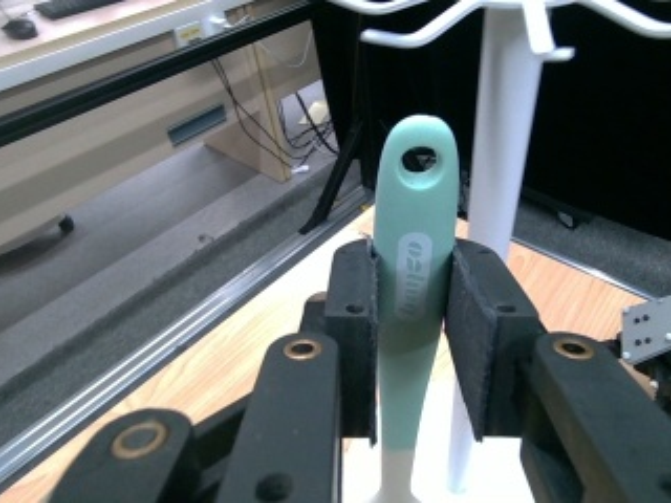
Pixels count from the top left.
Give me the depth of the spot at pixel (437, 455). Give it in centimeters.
Roughly 42.7cm from the viewpoint.

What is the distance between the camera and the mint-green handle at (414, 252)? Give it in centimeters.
9.9cm or so.

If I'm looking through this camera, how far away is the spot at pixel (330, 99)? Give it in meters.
1.668m from the camera.

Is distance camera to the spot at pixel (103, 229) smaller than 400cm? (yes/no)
yes

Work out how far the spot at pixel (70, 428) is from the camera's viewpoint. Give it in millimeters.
I'd estimate 1181mm.

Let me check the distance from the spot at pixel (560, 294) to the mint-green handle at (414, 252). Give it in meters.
0.529m or so.

